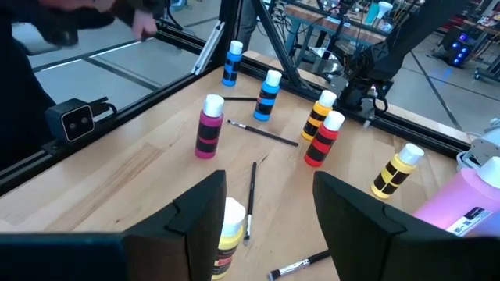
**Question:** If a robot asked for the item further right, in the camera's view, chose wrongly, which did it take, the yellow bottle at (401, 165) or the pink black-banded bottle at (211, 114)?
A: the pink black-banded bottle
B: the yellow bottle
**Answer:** A: the pink black-banded bottle

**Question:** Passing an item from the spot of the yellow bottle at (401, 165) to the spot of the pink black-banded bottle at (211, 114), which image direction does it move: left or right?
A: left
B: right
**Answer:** A: left

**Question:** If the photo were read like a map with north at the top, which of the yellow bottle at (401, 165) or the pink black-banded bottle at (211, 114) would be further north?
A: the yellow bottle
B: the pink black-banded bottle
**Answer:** B: the pink black-banded bottle

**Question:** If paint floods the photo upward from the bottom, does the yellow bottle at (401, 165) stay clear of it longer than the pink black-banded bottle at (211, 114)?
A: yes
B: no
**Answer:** B: no

